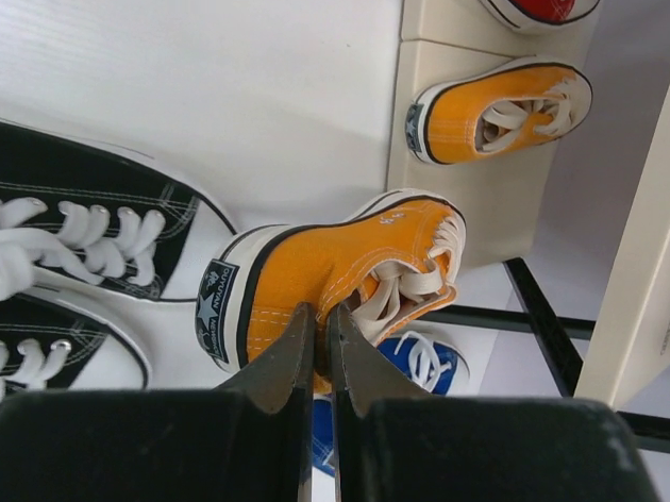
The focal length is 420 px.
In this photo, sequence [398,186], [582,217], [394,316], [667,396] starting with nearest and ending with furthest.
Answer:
1. [394,316]
2. [398,186]
3. [667,396]
4. [582,217]

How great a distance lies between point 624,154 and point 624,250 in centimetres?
33.7

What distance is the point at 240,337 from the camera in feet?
0.488

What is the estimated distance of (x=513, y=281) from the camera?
0.498 metres

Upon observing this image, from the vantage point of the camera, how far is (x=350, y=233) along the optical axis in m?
0.175

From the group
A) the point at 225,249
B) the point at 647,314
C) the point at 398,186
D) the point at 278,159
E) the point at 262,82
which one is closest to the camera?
the point at 225,249

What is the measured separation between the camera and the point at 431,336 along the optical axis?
51.0cm

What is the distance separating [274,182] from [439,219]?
0.148m

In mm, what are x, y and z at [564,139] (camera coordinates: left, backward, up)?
(-306, -552, 148)

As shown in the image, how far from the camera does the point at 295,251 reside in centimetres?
15.6

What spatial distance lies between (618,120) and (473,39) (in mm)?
252

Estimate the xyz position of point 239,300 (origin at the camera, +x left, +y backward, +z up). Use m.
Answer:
(0.034, -0.150, -0.018)

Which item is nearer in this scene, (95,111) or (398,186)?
(95,111)

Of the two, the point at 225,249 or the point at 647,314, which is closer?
the point at 225,249

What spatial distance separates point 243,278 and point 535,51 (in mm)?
428

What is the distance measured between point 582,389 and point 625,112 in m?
0.390

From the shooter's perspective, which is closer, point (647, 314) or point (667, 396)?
point (647, 314)

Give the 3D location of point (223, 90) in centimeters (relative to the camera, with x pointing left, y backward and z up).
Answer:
(7.8, -29.4, 11.3)

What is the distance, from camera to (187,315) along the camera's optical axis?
13.03 inches

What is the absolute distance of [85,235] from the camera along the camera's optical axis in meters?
0.209

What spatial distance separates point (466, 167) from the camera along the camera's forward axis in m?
0.426

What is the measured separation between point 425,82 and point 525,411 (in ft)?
1.213

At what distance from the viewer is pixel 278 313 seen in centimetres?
14.8
